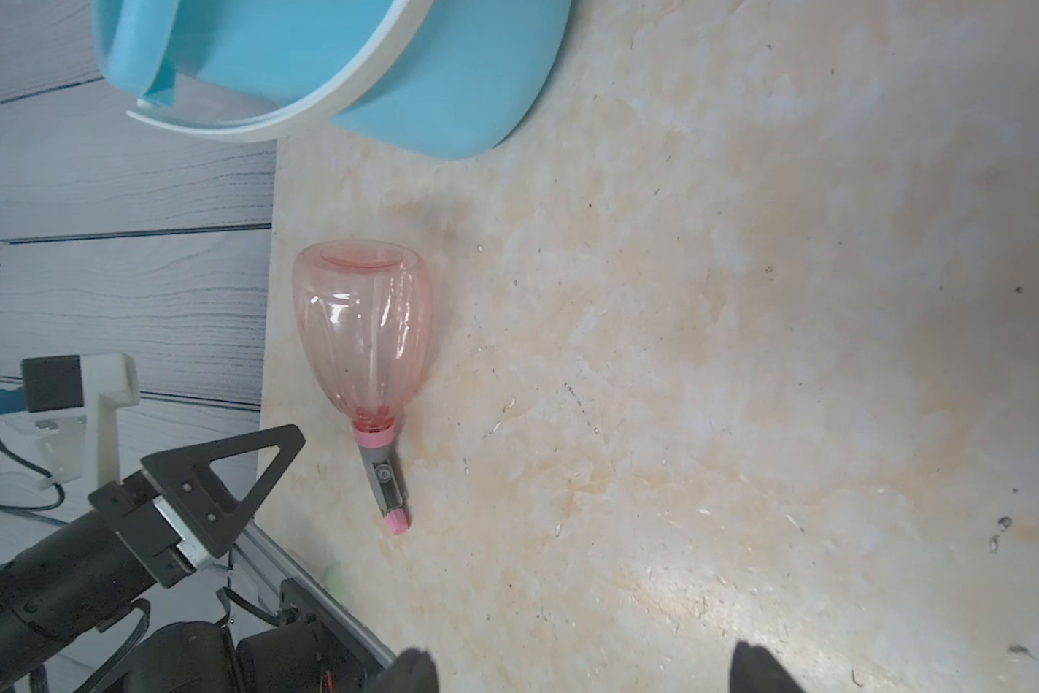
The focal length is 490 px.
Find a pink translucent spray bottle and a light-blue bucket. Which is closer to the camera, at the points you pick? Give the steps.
Pink translucent spray bottle: at (362, 295), depth ≈ 29.9 cm
Light-blue bucket: at (387, 21), depth ≈ 19.4 cm
Compare the depths: 19.4 < 29.9
Answer: light-blue bucket
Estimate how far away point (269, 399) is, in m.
0.568
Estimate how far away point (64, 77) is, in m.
0.483
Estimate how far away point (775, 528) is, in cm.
19.9
